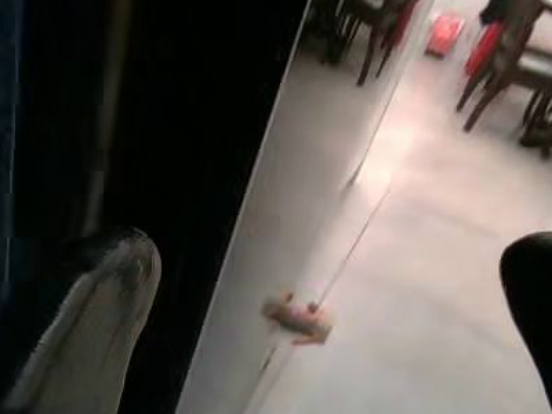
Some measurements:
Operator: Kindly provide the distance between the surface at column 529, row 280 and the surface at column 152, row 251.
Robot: about 67 millimetres
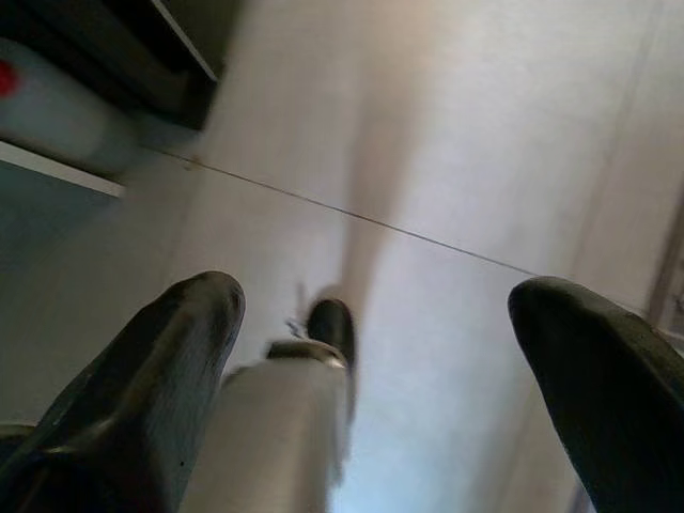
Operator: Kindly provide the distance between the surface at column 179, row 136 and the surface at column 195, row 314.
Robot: about 677 millimetres
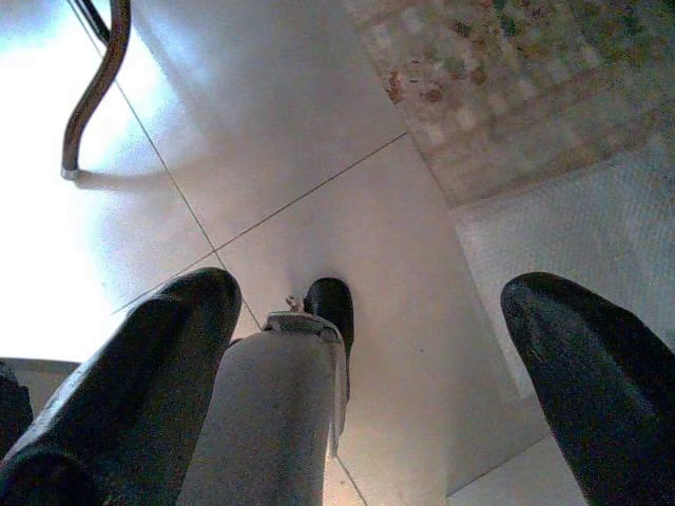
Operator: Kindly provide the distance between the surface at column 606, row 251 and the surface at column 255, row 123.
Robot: about 547 millimetres
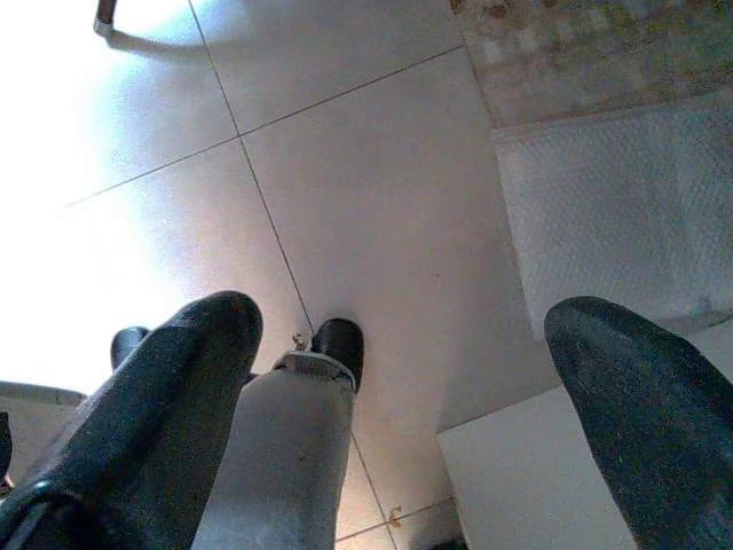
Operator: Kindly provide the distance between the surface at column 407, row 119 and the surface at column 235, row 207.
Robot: about 268 millimetres
